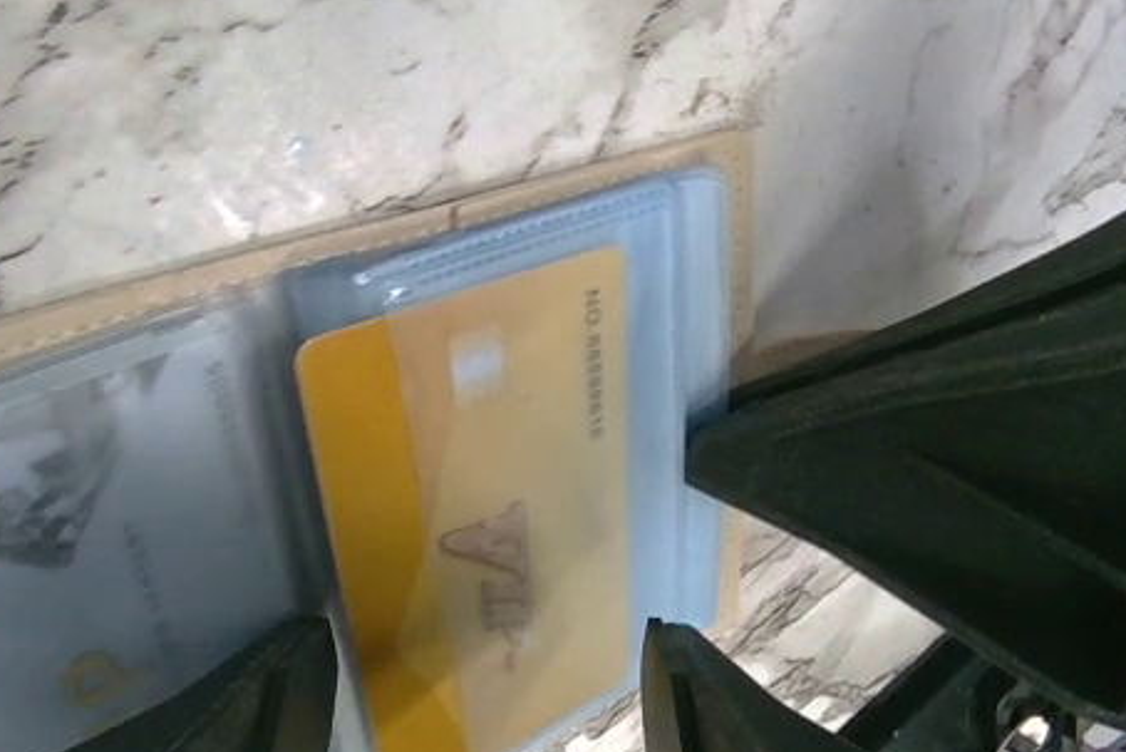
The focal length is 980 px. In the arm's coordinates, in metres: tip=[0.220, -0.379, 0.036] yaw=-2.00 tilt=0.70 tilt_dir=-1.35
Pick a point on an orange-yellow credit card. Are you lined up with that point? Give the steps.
Orange-yellow credit card: at (472, 510)
Going straight down, the gripper lands at: (461, 622)
Gap right in the picture ~ 0.002 m
Gap up in the picture ~ 0.019 m
Picture right, in the arm's axes = (cos(yaw), sin(yaw)) = (cos(-2.00), sin(-2.00)) = (-0.416, -0.909)
Picture up, in the arm's axes = (-sin(yaw), cos(yaw)) = (0.909, -0.416)
Move = gap right * picture right + gap up * picture up = 0.002 * (-0.416, -0.909) + 0.019 * (0.909, -0.416) = (0.016, -0.010) m
Goal = tip + move = (0.220, -0.379) + (0.016, -0.010) = (0.236, -0.389) m
Length of the move = sqrt(0.016**2 + (-0.010)**2) = 0.019 m
Lined up (within 0.02 m)? 0.019 < 0.02, so yes
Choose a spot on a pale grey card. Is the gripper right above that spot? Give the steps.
Pale grey card: at (26, 559)
Going straight down, the gripper lands at: (461, 622)
Gap right in the picture ~ -0.057 m
Gap up in the picture ~ 0.023 m
Picture right, in the arm's axes = (cos(yaw), sin(yaw)) = (cos(-2.00), sin(-2.00)) = (-0.416, -0.909)
Picture up, in the arm's axes = (-sin(yaw), cos(yaw)) = (0.909, -0.416)
Move = gap right * picture right + gap up * picture up = -0.057 * (-0.416, -0.909) + 0.023 * (0.909, -0.416) = (0.045, 0.042) m
Goal = tip + move = (0.220, -0.379) + (0.045, 0.042) = (0.265, -0.337) m
Length of the move = sqrt(0.045**2 + 0.042**2) = 0.062 m
Lined up (within 0.02 m)? 0.062 >= 0.02, so no
